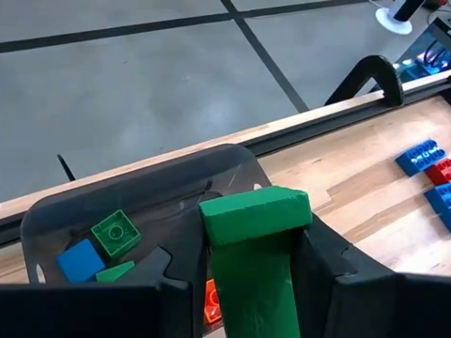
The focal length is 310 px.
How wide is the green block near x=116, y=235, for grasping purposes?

3.1 centimetres

